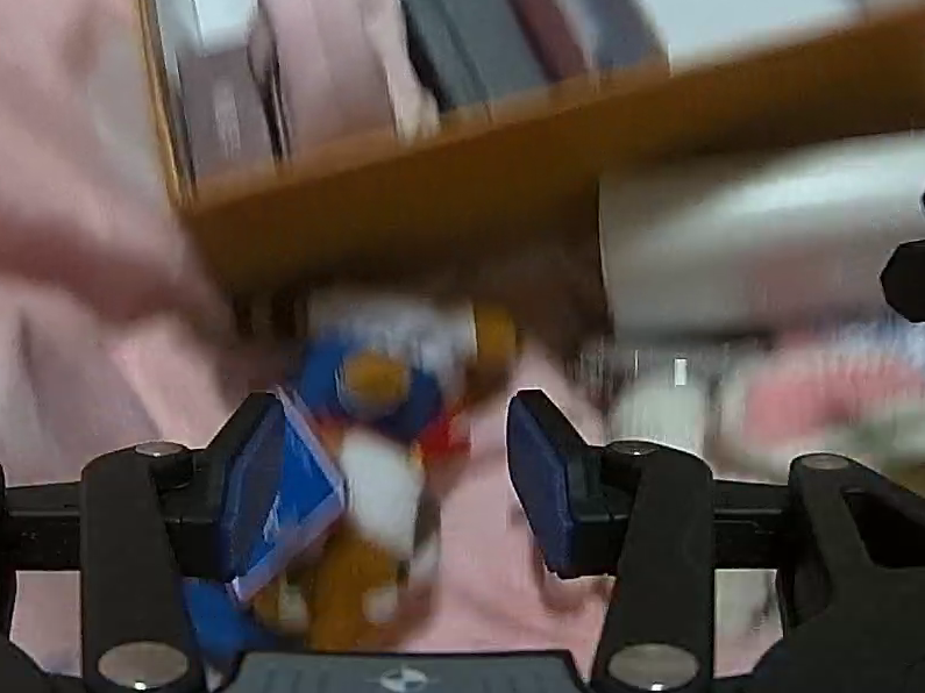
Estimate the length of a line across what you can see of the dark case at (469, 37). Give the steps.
Actual size ≈ 3.4 cm
Edges: (413, 60), (518, 18)
Apparent size = √((518 - 413)² + (60 - 18)²) = 113 px
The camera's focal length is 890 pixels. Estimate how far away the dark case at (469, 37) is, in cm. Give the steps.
Distance = focal length · actual size / apparent size = 890 · 3.4 / 113 = 26.8 cm
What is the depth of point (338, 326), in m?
0.252
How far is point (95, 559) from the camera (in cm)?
7.7
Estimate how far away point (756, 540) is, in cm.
9.3
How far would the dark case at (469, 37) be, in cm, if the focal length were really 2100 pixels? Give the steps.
Distance = focal length · actual size / apparent size = 2100 · 3.4 / 113 = 63.2 cm
